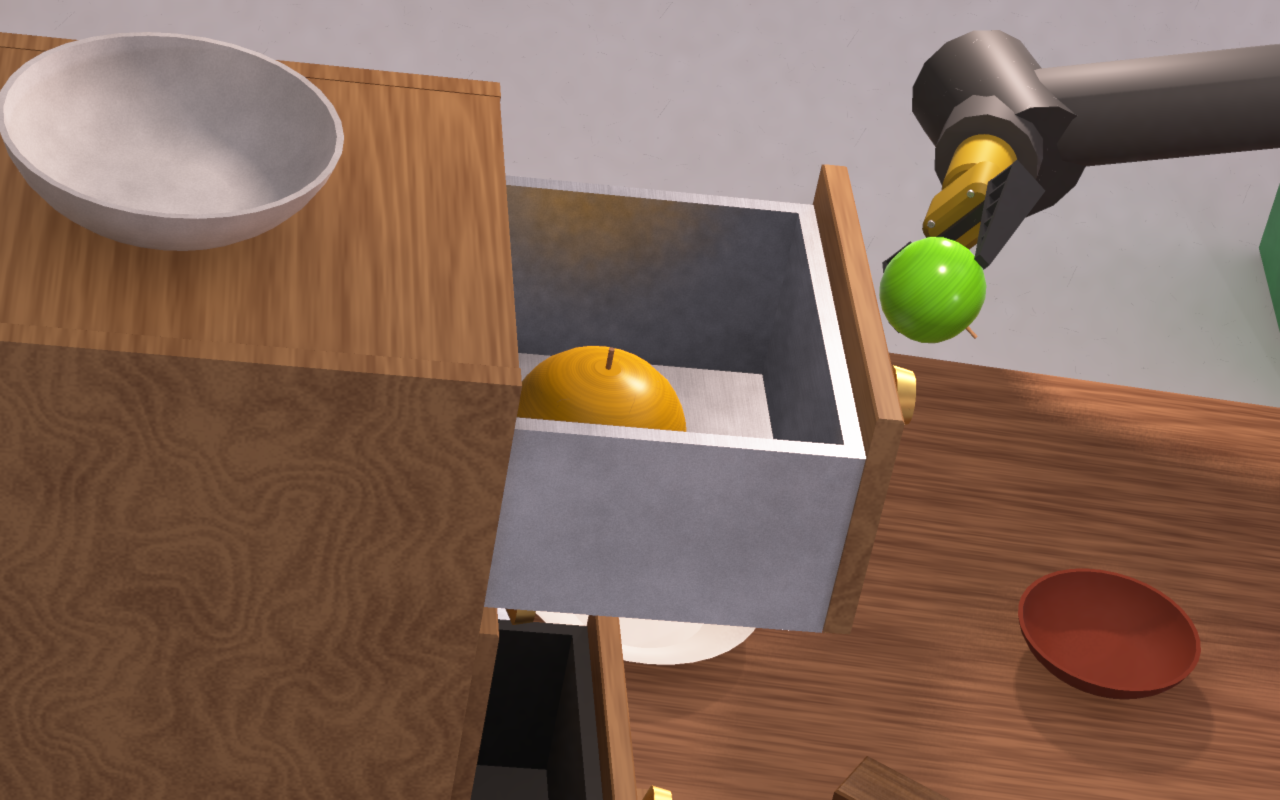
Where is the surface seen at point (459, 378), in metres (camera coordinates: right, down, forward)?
(-0.072, -0.009, 1.318)

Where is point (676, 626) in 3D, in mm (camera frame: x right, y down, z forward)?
(23, 141, 2062)

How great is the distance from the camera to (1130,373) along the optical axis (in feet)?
11.783

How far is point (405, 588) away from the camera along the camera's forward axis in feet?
4.523

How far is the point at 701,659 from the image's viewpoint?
2014mm

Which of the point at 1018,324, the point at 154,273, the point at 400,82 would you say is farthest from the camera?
the point at 1018,324

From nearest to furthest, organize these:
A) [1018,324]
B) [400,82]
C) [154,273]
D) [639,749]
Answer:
1. [154,273]
2. [400,82]
3. [639,749]
4. [1018,324]

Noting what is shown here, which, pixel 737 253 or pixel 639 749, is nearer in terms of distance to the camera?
pixel 737 253

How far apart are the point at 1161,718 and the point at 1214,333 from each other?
5.457 feet

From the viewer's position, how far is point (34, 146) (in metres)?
1.371

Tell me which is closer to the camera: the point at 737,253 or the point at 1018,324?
the point at 737,253

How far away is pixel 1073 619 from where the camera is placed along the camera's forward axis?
2.129 m

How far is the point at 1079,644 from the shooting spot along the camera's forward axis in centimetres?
211.2

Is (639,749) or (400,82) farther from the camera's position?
(639,749)

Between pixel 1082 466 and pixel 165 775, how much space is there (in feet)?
3.264

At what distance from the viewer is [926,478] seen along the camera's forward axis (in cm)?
223.7

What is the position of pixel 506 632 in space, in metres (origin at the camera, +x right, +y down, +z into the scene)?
(-0.067, 0.117, 1.667)

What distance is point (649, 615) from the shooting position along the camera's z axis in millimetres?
1424

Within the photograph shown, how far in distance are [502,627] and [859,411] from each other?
33.1 cm

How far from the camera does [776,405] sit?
1.540 meters

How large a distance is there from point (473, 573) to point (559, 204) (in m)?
0.216

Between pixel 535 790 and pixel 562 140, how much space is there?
213.8 cm

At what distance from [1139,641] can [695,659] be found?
30.8 cm
